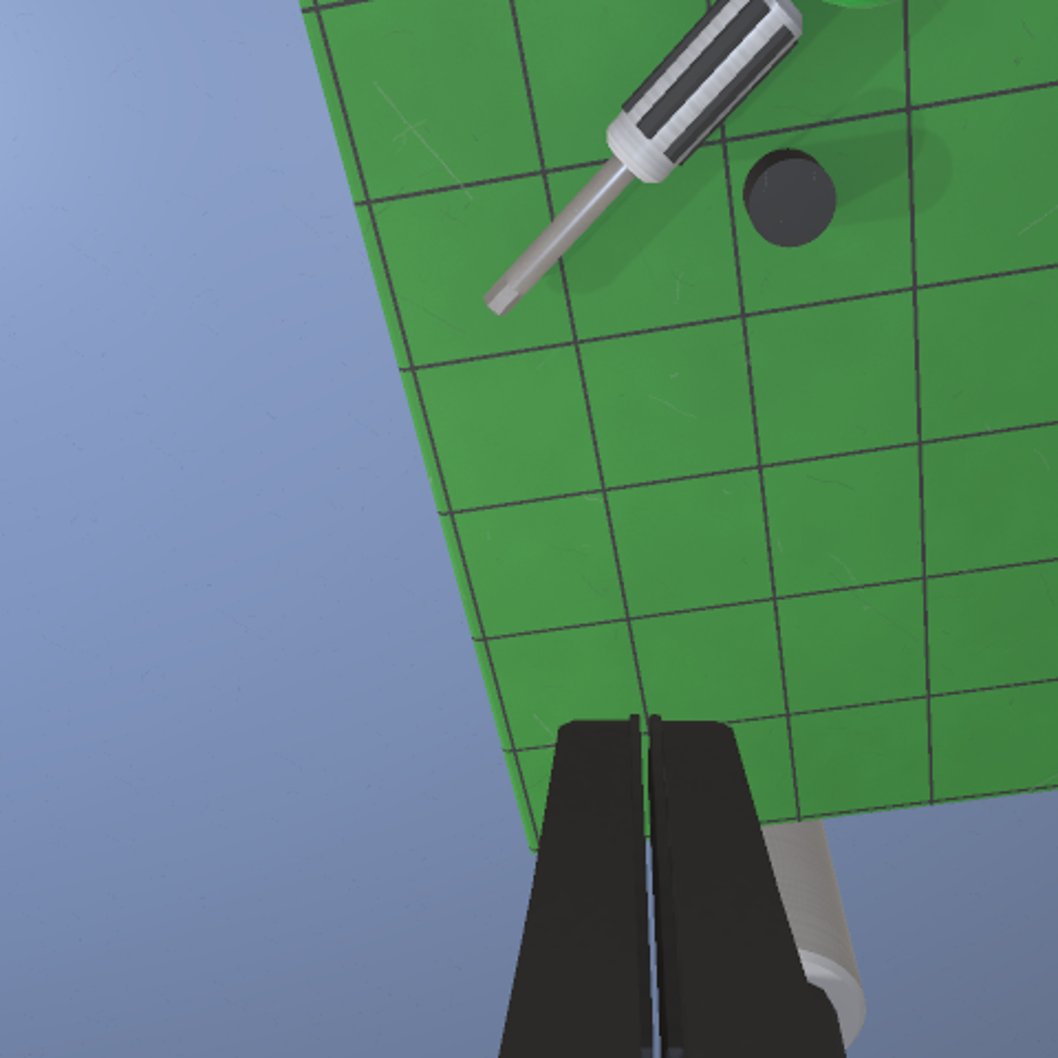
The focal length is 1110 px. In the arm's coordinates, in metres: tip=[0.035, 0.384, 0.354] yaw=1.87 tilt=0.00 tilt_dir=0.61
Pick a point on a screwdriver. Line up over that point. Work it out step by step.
Screwdriver: pixel (666, 120)
Going straight down, the gripper lands at: (615, 131)
Gap right in the image: about 0.014 m
Gap up in the image: about 0.004 m
Image right, in the arm's axes = (cos(yaw), sin(yaw)) = (cos(1.87), sin(1.87)) = (-0.295, 0.956)
Image up, in the arm's axes = (-sin(yaw), cos(yaw)) = (-0.956, -0.295)
Move = gap right * image right + gap up * image up = 0.014 * (-0.295, 0.956) + 0.004 * (-0.956, -0.295) = (-0.008, 0.012) m
Goal = tip + move = (0.035, 0.384) + (-0.008, 0.012) = (0.027, 0.396) m
Length of the move = sqrt((-0.008)^2 + 0.012^2) = 0.014 m
Lined up before moving (within 0.02 m)? 0.014 < 0.02, so yes
